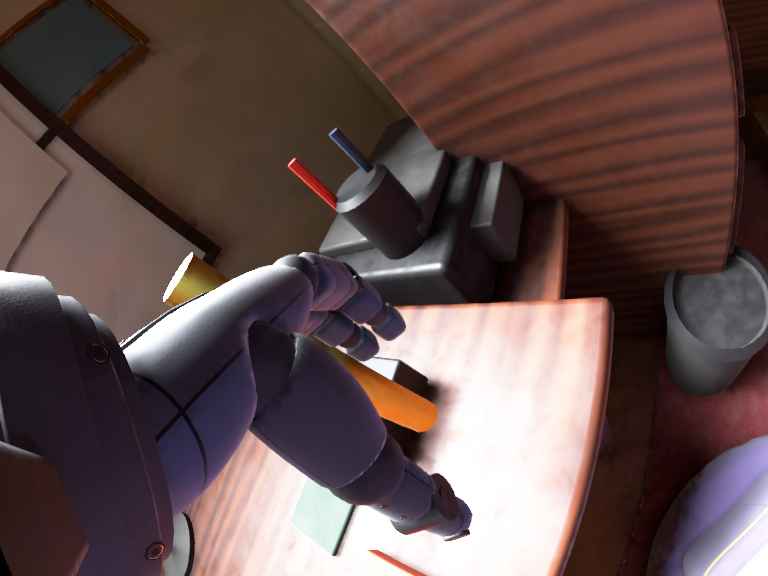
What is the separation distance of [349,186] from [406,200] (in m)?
0.088

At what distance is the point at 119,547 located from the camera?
0.023m

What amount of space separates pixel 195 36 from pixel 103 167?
958 millimetres

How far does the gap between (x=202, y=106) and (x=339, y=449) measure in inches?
72.99

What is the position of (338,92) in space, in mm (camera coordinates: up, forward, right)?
(1327, 2041, -309)

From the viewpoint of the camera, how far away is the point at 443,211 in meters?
0.534

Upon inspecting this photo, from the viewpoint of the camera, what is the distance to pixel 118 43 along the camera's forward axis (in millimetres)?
964

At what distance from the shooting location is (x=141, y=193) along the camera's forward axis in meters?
1.100

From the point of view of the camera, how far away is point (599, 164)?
47.4 centimetres

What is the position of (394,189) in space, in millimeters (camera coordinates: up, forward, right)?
(140, 472, 15)

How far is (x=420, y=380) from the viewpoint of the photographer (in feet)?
1.236

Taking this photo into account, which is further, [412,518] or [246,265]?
[246,265]

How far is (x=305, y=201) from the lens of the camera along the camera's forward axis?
1.833 metres

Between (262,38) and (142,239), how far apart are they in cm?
144.3

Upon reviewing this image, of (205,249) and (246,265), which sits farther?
(246,265)

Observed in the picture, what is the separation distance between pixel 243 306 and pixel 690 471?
1066 millimetres

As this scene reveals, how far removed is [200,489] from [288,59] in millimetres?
2320

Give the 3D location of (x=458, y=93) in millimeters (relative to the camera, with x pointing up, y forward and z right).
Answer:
(307, 470, 118)

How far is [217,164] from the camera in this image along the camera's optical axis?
1457 mm

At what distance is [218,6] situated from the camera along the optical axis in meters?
1.372

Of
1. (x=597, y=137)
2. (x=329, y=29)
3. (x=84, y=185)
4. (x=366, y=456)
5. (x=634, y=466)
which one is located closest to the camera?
(x=366, y=456)

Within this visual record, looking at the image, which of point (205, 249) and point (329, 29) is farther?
point (329, 29)

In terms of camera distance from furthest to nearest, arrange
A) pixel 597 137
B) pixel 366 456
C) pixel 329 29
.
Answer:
pixel 329 29 > pixel 597 137 > pixel 366 456
